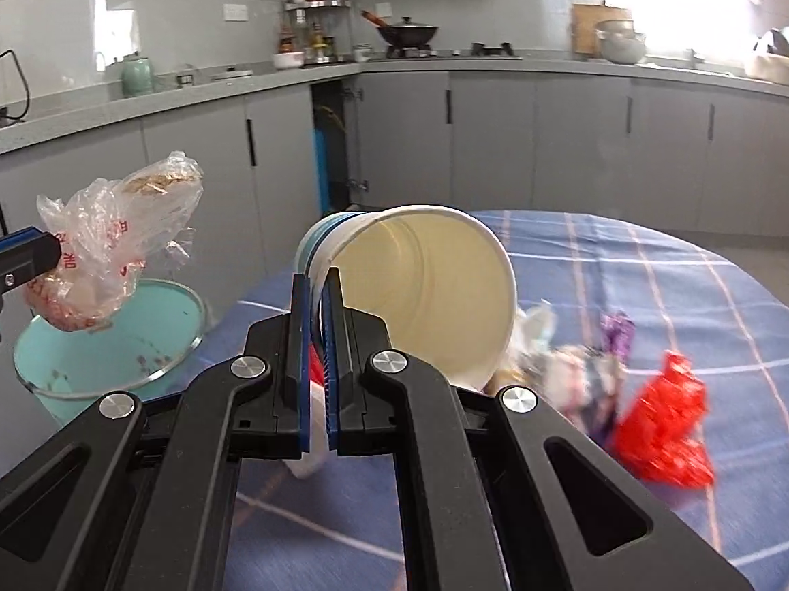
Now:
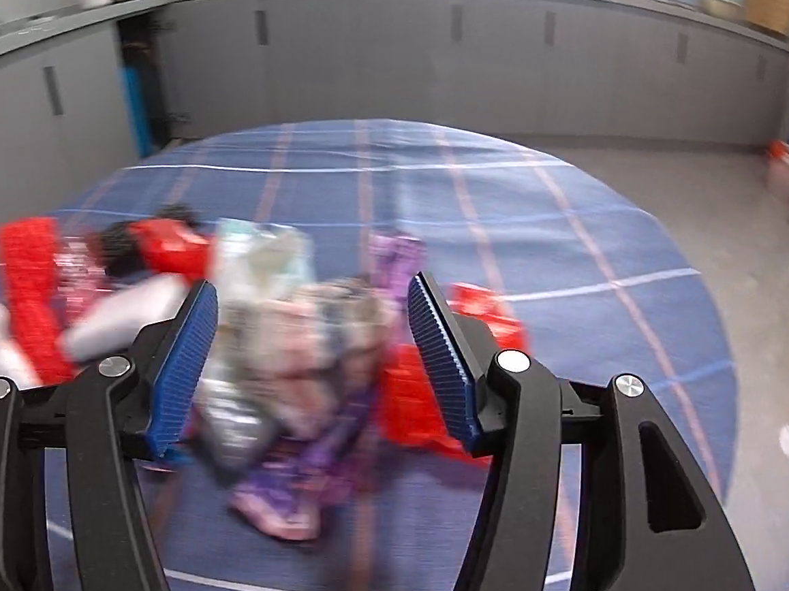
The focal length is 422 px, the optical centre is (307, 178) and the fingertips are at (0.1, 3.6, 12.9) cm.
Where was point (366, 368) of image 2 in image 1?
[607, 409]
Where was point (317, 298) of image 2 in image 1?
[581, 356]
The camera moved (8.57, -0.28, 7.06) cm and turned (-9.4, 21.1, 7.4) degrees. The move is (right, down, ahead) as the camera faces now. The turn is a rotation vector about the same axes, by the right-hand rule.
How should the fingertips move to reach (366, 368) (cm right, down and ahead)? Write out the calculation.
In image 1: (607, 409)
Lens distortion: too large to triangulate
Depth by eye ≈ 17.1 cm
Right of the camera ≈ 2.6 cm
Down from the camera ≈ 8.3 cm
Offset = (right, down, depth) - fingertips = (2.6, 8.3, 17.1) - (0.1, 3.6, 12.9) = (2.5, 4.7, 4.2) cm
Is that point where the fingertips would close? no
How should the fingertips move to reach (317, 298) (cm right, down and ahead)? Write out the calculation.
In image 1: (581, 356)
Lens distortion: too large to triangulate
Depth by eye ≈ 19.0 cm
Right of the camera ≈ 0.5 cm
Down from the camera ≈ 5.6 cm
Offset = (right, down, depth) - fingertips = (0.5, 5.6, 19.0) - (0.1, 3.6, 12.9) = (0.4, 2.0, 6.1) cm
Is that point where the fingertips would close? no
